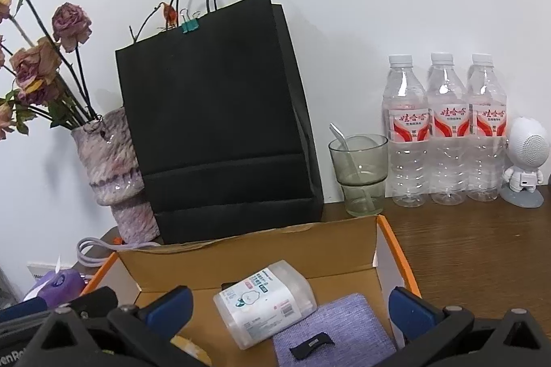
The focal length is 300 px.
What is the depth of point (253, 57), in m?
0.31
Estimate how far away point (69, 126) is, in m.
0.39
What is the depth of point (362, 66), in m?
0.39
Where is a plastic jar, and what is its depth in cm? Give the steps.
Pixel: (265, 303)
Edges: (225, 325), (307, 281)
Size in pixels = √((307 − 225)² + (325 − 281)²) = 93 px
Real size ≈ 8.3 cm
Depth = focal length × real size ÷ size in pixels = 300 × 8.3 ÷ 93 = 26.8 cm
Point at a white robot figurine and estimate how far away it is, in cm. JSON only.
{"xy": [527, 161], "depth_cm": 34.4}
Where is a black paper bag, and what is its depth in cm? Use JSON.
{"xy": [218, 121], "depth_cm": 35.9}
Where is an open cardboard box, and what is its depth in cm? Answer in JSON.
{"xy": [250, 254], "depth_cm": 32.5}
